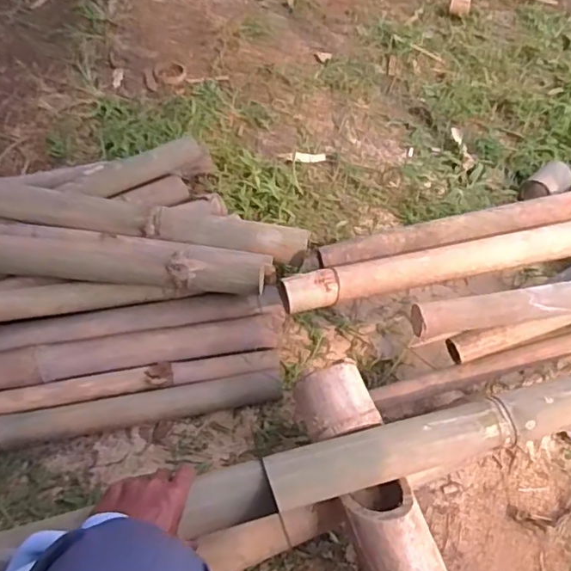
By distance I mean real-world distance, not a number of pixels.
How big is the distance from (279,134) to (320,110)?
4.69 inches

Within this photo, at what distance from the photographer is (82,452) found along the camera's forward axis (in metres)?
0.837

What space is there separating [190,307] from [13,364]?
10.45 inches

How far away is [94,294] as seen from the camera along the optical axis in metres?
0.896

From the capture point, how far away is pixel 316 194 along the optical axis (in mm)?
1091

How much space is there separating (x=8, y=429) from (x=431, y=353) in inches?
25.57

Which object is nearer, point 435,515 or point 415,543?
point 415,543

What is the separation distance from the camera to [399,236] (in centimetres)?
86.4

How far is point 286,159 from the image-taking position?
1.114 m

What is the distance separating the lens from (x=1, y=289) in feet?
2.899

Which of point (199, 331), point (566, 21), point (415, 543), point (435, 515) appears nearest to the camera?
point (415, 543)

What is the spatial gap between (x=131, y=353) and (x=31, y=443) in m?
0.186

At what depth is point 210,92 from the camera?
1.248 m

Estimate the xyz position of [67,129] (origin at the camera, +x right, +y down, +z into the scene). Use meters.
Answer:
(-0.406, -0.285, 1.158)

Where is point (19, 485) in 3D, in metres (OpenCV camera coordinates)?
(-0.364, 0.281, 0.795)

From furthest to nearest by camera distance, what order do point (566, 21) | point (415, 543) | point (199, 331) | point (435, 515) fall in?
point (566, 21) > point (199, 331) > point (435, 515) > point (415, 543)

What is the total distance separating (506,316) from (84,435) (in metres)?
0.622

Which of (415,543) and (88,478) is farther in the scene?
(88,478)

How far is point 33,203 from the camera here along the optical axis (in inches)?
37.21

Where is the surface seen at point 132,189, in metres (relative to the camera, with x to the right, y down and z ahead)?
(-0.255, -0.154, 1.019)

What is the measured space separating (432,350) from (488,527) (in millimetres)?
292

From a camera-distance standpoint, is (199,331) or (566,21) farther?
(566,21)

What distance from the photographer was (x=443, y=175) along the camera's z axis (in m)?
1.160
